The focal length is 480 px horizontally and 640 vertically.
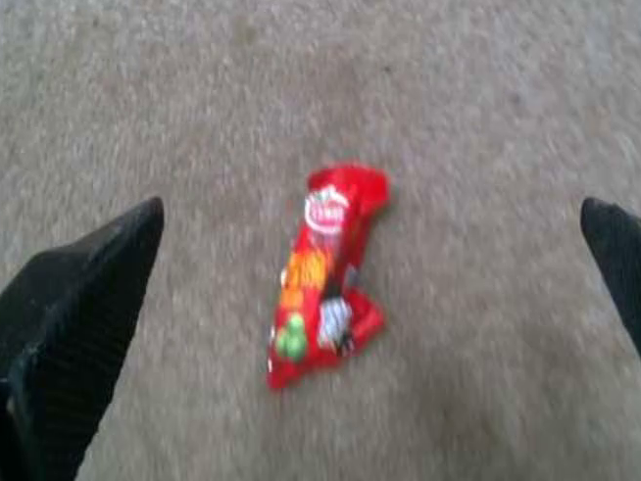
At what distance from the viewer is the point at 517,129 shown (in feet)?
0.707

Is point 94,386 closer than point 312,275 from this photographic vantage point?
Yes

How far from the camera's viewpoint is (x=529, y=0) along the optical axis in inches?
8.75

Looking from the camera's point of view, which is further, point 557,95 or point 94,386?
point 557,95

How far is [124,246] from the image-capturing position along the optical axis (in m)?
0.101

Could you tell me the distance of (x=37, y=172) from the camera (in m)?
0.232

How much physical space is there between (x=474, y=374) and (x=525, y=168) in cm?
7.3

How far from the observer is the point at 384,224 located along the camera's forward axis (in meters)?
0.216

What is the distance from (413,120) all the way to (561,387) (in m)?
0.108

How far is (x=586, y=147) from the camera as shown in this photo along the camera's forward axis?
8.36 inches

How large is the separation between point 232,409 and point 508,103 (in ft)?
0.531

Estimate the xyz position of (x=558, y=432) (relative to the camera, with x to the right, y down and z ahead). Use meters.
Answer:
(0.101, 0.061, 0.203)

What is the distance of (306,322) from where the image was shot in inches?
7.75

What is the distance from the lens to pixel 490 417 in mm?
205

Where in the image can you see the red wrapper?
(327, 277)

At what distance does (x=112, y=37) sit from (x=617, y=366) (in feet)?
0.853

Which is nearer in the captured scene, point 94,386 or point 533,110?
point 94,386

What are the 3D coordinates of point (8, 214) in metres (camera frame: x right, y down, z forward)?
(-0.149, -0.010, 0.233)
